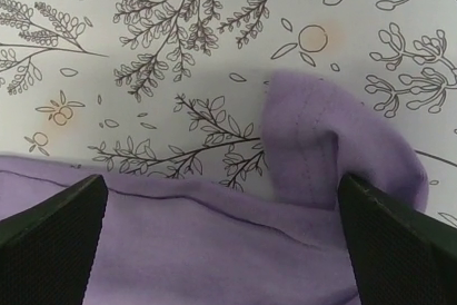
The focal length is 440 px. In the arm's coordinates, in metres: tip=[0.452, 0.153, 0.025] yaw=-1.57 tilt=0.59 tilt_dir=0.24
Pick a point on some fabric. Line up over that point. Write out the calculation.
Fabric: at (222, 287)
Spot straight below the gripper: (226, 172)
Gap right in the image ≈ -0.002 m
Gap up in the image ≈ -0.049 m
Image right, in the arm's axes = (cos(yaw), sin(yaw)) = (cos(-1.57), sin(-1.57)) = (0.001, -1.000)
Image up, in the arm's axes = (-sin(yaw), cos(yaw)) = (1.000, 0.001)
Move = gap right × image right + gap up × image up = -0.002 × (0.001, -1.000) + (-0.049) × (1.000, 0.001) = (-0.049, 0.002) m
New position = tip + move = (0.452, 0.153) + (-0.049, 0.002) = (0.403, 0.155) m
Length of the move = √((-0.049)² + 0.002²) = 0.049 m
Lined up already (within 0.02 m)? 0.049 ≥ 0.02, so no
